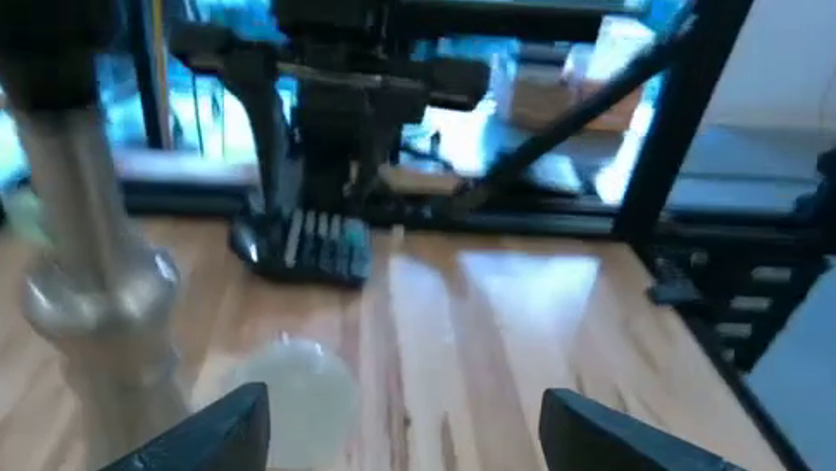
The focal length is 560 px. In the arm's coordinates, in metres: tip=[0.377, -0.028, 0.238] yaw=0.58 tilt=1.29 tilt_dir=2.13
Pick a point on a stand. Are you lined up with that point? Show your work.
Stand: at (92, 294)
Going straight down, the gripper lands: below the image
Gap right in the image: about -0.068 m
Gap up in the image: about 0.033 m
Image right, in the arm's axes = (cos(yaw), sin(yaw)) = (cos(0.58), sin(0.58)) = (0.836, 0.548)
Image up, in the arm's axes = (-sin(yaw), cos(yaw)) = (-0.548, 0.836)
Move = gap right * image right + gap up * image up = -0.068 * (0.836, 0.548) + 0.033 * (-0.548, 0.836) = (-0.075, -0.010) m
Goal = tip + move = (0.377, -0.028) + (-0.075, -0.010) = (0.302, -0.038) m
Length of the move = sqrt((-0.075)^2 + (-0.010)^2) = 0.076 m
Lined up (within 0.02 m)? 0.076 >= 0.02, so no
